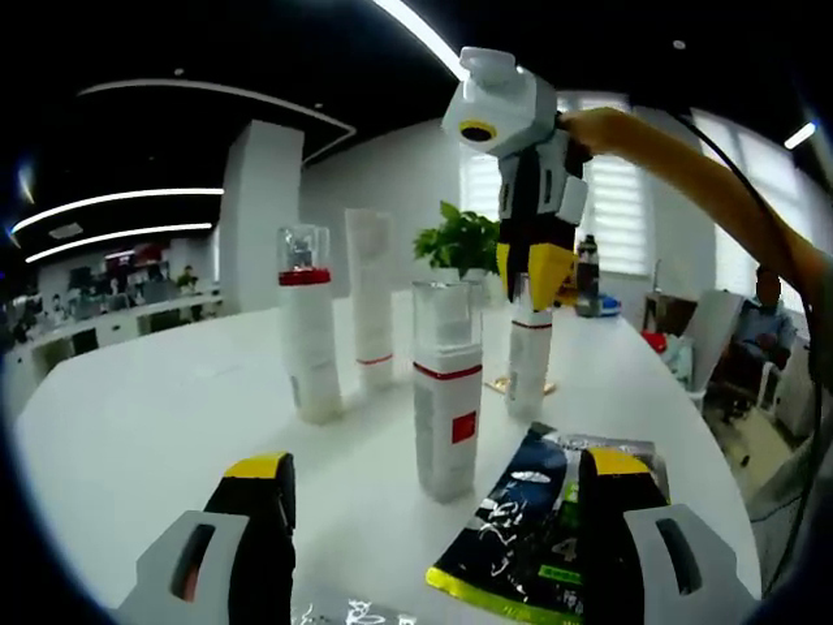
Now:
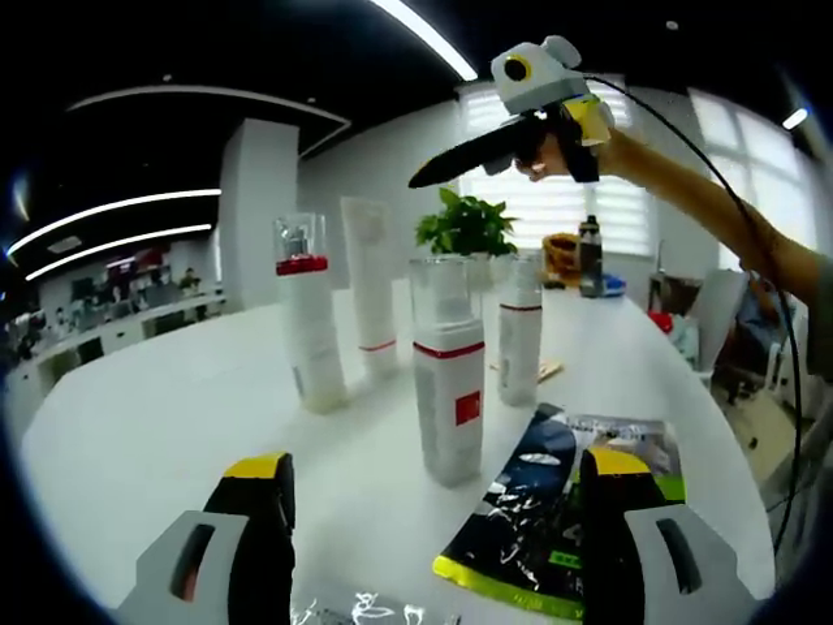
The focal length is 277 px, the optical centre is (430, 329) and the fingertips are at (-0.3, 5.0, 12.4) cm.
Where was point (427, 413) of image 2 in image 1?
[424, 431]
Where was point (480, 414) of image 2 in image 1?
[475, 433]
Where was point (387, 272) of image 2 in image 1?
[387, 284]
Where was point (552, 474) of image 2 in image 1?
[543, 491]
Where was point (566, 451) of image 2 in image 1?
[557, 469]
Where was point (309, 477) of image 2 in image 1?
[306, 485]
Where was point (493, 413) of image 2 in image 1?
[488, 432]
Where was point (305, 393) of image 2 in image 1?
[301, 403]
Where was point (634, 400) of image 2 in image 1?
[625, 420]
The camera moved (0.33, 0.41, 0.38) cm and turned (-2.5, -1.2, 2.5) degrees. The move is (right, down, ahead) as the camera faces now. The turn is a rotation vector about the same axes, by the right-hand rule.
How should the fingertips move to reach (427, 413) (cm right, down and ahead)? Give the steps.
In image 1: (424, 431)
Lens distortion: small
Without the rotation = (424, 431) rotated by (2.5, 1.2, -2.5) degrees = (434, 418)
Disparity in x = 434 - 427 = 7 px, too small to triangulate
Depth ≈ 13.4 cm
Right of the camera = (x - centre x) * depth / focal length = (427 - 430) * 13.4 / 277 = -0.1 cm
Down from the camera = (y - centre y) * depth / focal length = (413 - 329) * 13.4 / 277 = 4.1 cm
Offset = (right, down, depth) - fingertips = (-0.1, 4.1, 13.4) - (-0.3, 5.0, 12.4) = (0.2, -0.9, 1.0) cm
Between the fingers? maybe
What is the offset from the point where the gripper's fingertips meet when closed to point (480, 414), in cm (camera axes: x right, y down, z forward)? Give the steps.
In image 1: (475, 433)
Lens distortion: small
Without the rotation = (475, 433) rotated by (2.5, 1.2, -2.5) degrees = (484, 418)
Disparity in x = 484 - 480 = 4 px, too small to triangulate
Depth ≈ 13.6 cm
Right of the camera ≈ 2.6 cm
Down from the camera ≈ 4.3 cm
Offset = (right, down, depth) - fingertips = (2.6, 4.3, 13.6) - (-0.3, 5.0, 12.4) = (2.9, -0.7, 1.2) cm
Between the fingers? maybe
